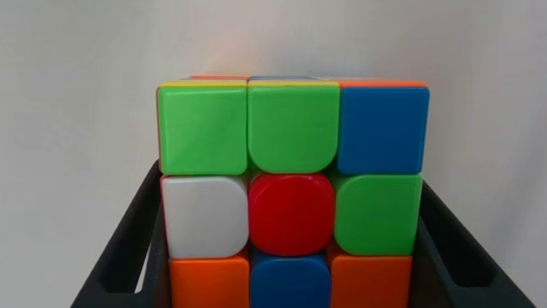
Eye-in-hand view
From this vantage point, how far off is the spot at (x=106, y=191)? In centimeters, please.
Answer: 16.1 centimeters, roughly.
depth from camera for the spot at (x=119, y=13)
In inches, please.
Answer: 5.8 inches from the camera.
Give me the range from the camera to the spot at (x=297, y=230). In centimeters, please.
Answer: It's about 9.6 centimeters away.
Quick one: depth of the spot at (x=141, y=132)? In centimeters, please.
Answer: Roughly 15.4 centimeters.
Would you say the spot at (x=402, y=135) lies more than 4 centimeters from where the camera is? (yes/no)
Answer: Yes.
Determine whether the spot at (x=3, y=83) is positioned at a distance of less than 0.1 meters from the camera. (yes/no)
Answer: No.
